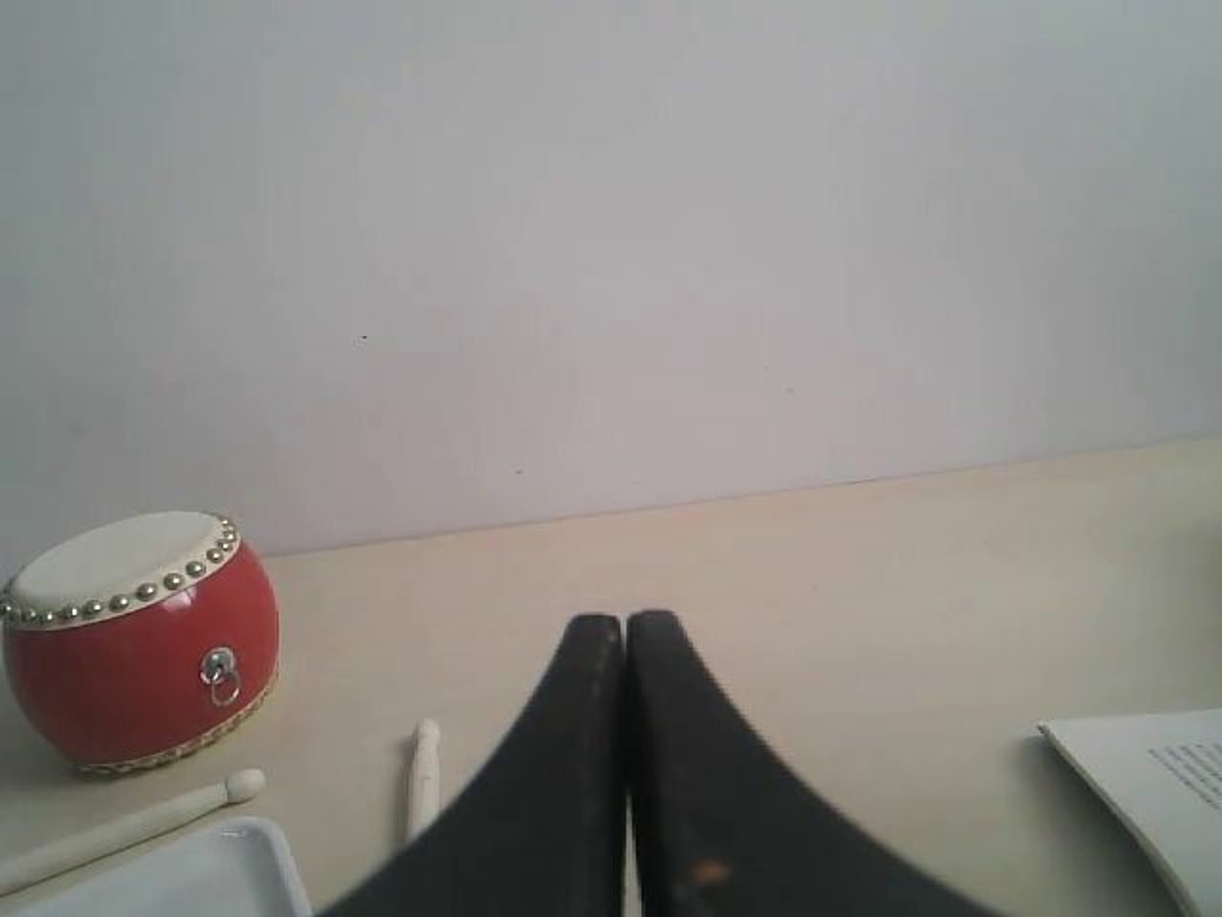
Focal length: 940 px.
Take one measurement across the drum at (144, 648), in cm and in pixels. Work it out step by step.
True size ~ 14.2 cm
Opposite edges: (104, 525), (181, 757)
Size in pixels = sqrt((181 - 104)**2 + (757 - 525)**2) = 244 px
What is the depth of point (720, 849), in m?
0.07
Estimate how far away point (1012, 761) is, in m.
0.41
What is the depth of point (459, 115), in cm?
60.6
